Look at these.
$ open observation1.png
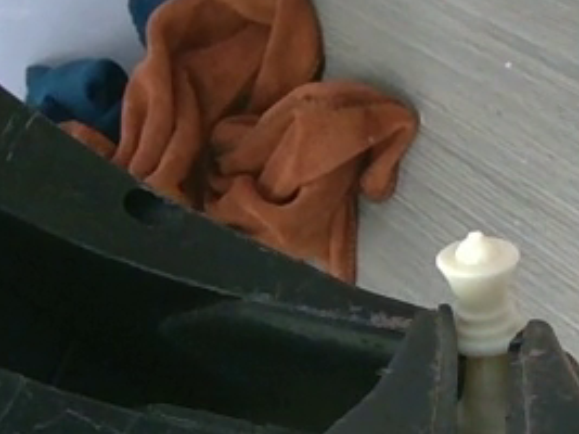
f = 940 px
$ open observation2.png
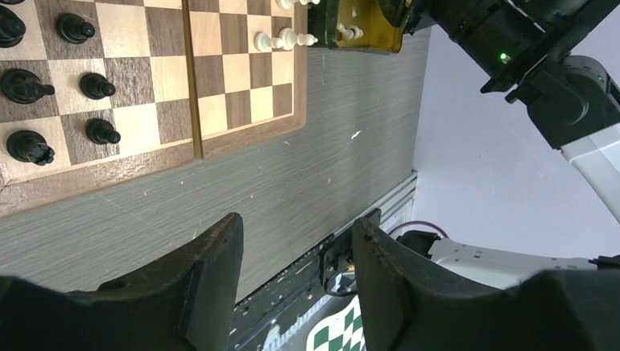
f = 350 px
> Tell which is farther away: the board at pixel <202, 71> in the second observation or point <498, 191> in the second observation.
Point <498, 191> in the second observation
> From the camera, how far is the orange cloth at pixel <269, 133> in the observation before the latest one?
520 mm
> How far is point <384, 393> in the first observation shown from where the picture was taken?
107 mm
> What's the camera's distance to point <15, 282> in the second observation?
35 mm
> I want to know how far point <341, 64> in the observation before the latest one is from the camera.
542 mm
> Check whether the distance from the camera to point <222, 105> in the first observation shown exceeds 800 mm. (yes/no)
No
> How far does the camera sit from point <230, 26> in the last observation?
275 mm
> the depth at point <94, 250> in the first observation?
157 mm
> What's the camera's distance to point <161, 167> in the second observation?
256 mm
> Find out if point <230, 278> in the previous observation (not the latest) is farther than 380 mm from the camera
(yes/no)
No
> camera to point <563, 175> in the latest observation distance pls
667 mm
